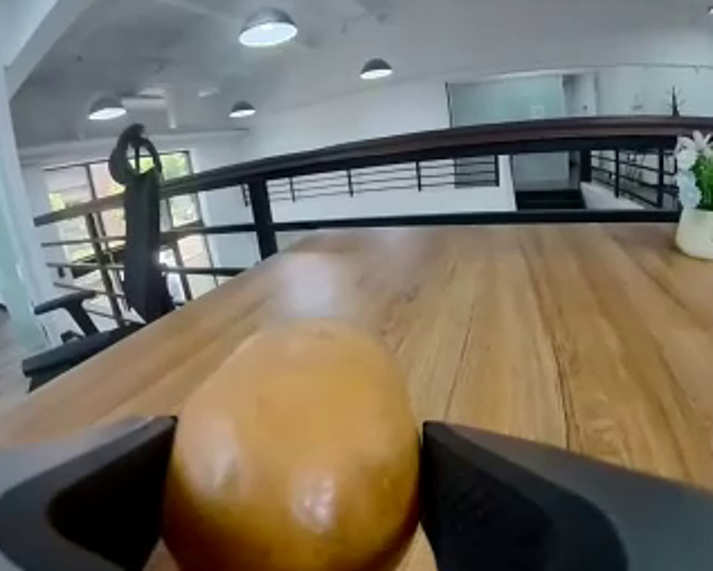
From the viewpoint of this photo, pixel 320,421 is 7 centimetres away.
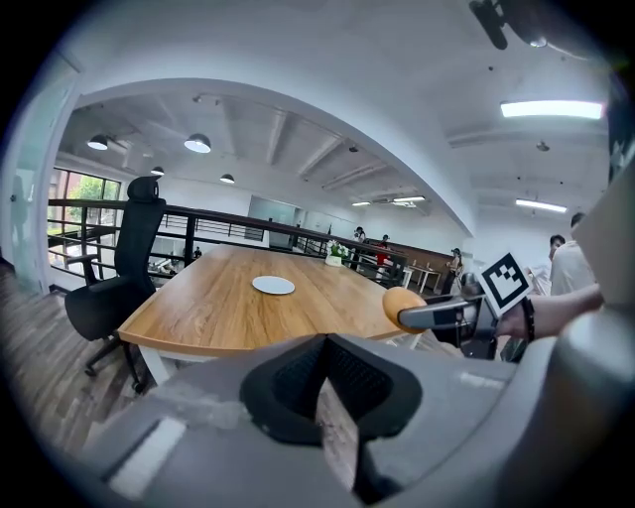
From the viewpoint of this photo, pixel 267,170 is 545 centimetres away.
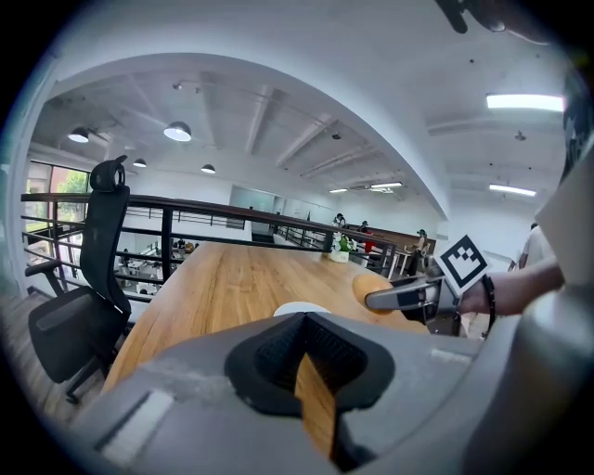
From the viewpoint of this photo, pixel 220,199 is 527 centimetres away.
